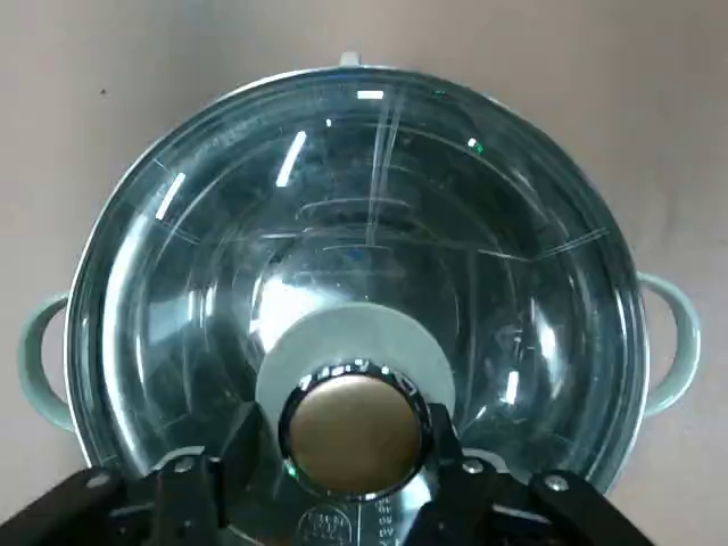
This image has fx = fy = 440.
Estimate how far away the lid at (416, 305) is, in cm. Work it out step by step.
Real span ≈ 22.8 cm
Edge pixels: (69, 305), (639, 305)
Apparent span = 639 − 69 = 570 px
Depth = focal length × real span ÷ apparent span = 440 × 22.8 ÷ 570 = 17.6 cm
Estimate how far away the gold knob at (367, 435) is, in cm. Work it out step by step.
Real span ≈ 3.7 cm
Edge pixels: (289, 435), (420, 435)
Apparent span = 420 − 289 = 131 px
Depth = focal length × real span ÷ apparent span = 440 × 3.7 ÷ 131 = 12.4 cm
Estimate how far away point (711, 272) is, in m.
0.315
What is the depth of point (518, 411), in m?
0.181
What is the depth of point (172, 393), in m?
0.187
